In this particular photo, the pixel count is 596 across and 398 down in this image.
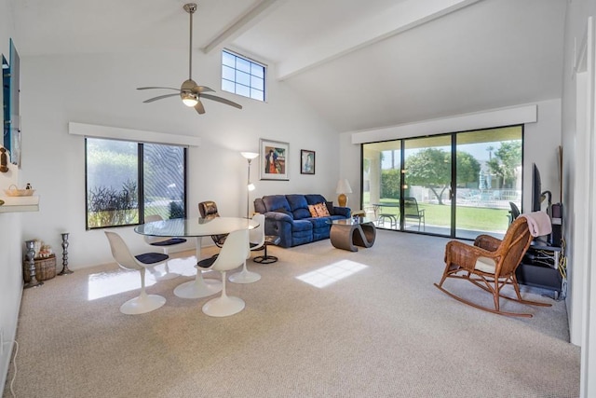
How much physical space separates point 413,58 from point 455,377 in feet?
16.4

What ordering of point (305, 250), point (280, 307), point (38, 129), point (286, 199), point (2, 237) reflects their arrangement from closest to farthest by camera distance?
point (2, 237)
point (280, 307)
point (38, 129)
point (305, 250)
point (286, 199)

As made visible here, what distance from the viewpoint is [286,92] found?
265 inches

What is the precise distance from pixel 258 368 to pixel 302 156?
225 inches

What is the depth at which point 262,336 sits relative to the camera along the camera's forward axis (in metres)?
2.22

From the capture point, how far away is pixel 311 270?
3.86 m

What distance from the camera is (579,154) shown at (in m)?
1.98

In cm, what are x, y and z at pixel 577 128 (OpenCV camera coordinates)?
(210, -53, 208)

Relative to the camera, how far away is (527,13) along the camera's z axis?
3811mm

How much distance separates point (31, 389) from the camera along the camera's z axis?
1.65 meters

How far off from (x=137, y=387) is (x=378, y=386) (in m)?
1.45

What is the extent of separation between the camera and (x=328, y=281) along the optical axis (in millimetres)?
3430

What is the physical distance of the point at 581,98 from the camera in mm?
2047

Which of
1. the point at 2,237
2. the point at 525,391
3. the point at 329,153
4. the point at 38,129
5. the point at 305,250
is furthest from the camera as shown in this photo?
the point at 329,153

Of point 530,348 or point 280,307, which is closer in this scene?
point 530,348

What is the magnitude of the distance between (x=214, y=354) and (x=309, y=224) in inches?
145

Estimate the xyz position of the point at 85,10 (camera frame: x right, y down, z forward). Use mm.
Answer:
(-2108, -1863, 2750)

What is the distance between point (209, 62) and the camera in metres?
5.24

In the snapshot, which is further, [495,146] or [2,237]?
[495,146]

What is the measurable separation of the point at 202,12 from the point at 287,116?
3464 mm

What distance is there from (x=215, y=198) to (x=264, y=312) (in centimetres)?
330

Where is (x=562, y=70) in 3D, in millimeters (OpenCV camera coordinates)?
(4015, -1947, 4207)
